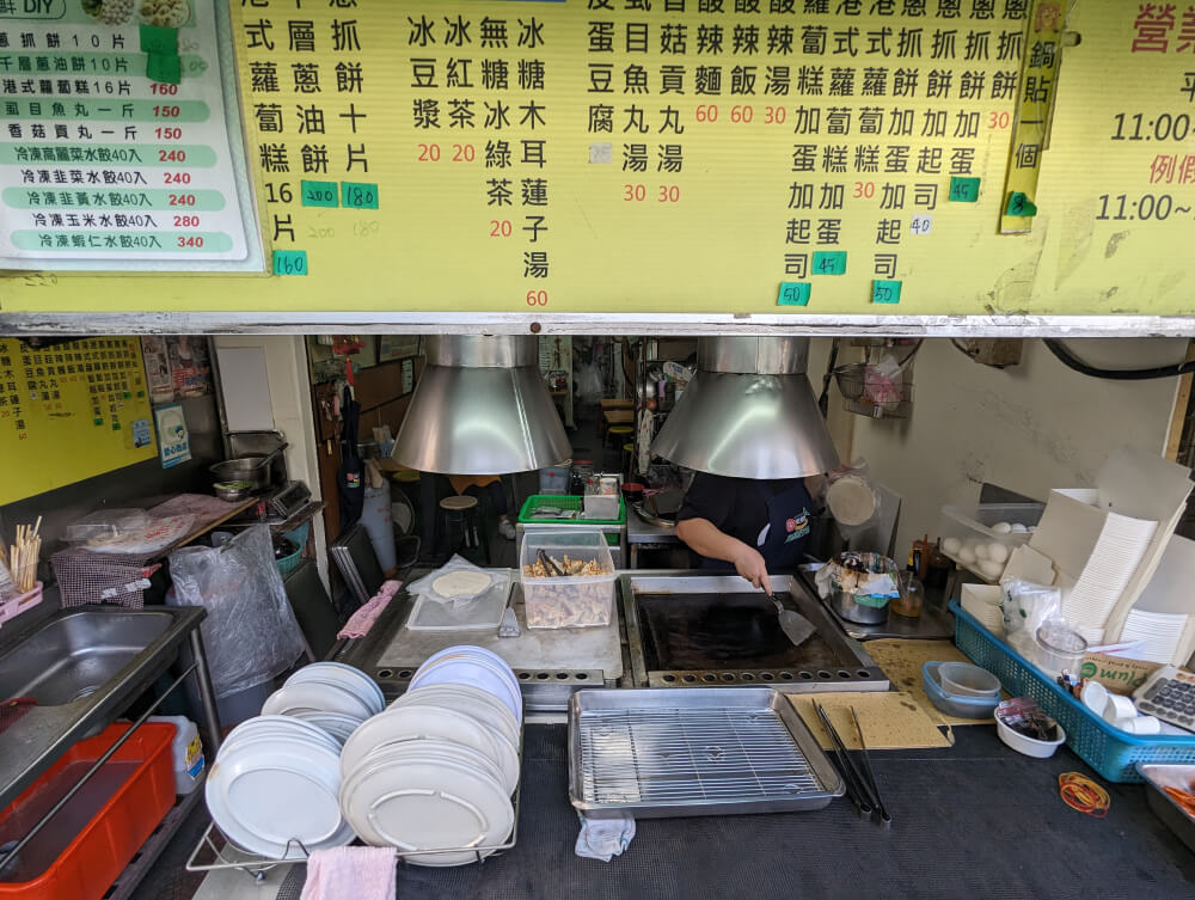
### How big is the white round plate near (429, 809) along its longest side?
0.22 m

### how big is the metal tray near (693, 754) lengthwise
0.40 m

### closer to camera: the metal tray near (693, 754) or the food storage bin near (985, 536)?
the metal tray

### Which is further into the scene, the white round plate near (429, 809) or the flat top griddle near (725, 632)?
the flat top griddle

